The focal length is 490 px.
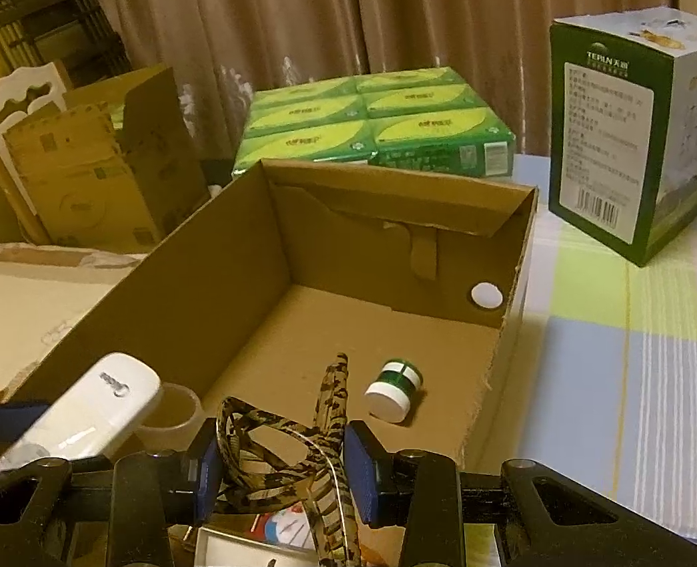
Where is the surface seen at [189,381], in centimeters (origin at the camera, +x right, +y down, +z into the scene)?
(-11.4, 7.0, 34.2)

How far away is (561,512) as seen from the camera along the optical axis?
77mm

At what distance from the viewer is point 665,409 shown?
0.302 m

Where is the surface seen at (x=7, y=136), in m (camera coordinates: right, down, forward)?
(-0.844, -0.390, 1.007)

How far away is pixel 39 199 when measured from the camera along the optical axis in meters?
1.099

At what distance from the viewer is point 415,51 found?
1301 millimetres

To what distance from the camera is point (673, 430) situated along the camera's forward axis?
0.942ft

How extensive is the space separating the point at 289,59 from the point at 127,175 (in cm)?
72.5

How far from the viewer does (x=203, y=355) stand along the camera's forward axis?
1.157 ft

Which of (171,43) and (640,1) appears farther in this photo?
(171,43)

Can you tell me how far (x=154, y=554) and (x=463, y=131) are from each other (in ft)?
1.463

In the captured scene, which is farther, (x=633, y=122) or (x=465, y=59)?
(x=465, y=59)

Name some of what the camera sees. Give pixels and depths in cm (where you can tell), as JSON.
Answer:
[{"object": "tape roll", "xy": [170, 415]}, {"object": "checked tablecloth", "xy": [652, 351], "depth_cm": 34.2}]

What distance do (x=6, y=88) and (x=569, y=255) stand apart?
1373 mm

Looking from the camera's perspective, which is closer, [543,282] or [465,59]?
[543,282]

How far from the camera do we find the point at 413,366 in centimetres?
33.1

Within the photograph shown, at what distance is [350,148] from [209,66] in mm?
1335

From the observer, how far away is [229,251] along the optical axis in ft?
1.191
